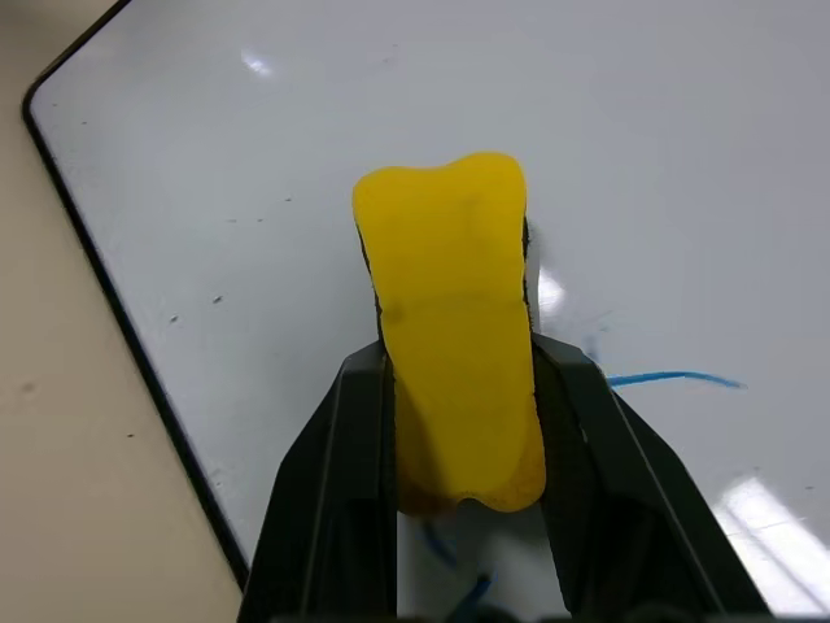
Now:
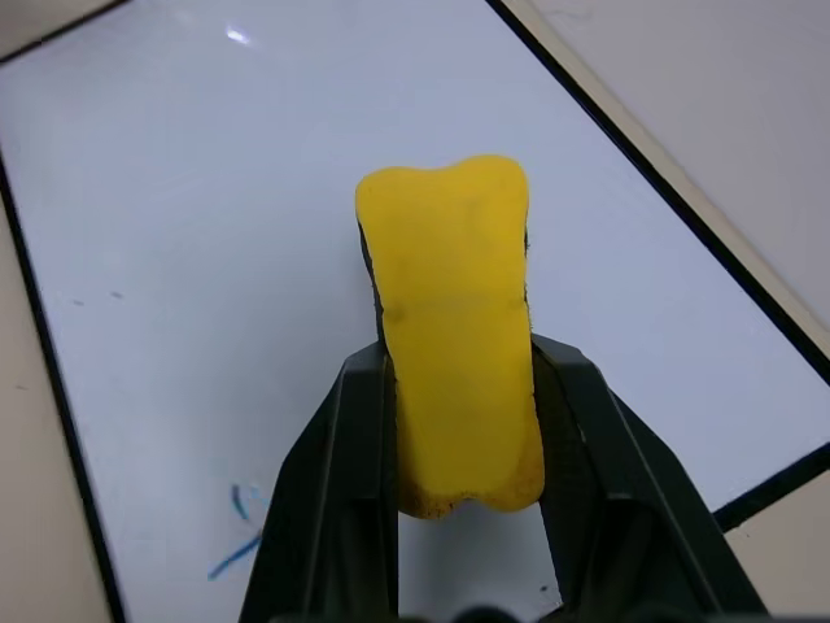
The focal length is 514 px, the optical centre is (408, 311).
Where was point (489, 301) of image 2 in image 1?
moved
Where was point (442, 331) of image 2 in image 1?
moved
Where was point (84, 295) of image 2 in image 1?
[179, 283]
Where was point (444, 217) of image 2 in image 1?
moved
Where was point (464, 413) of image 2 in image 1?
moved
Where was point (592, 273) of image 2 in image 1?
out of view
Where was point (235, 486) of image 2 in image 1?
hidden
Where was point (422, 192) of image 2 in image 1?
moved
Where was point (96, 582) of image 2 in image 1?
out of view
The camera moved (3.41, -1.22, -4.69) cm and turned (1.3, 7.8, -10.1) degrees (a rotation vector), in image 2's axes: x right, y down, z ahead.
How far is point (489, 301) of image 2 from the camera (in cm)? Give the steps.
In image 1: it moved, so can't triangulate
Depth ≈ 9.1 cm
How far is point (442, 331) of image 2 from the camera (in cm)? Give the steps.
In image 1: it moved, so can't triangulate
Depth ≈ 8.9 cm
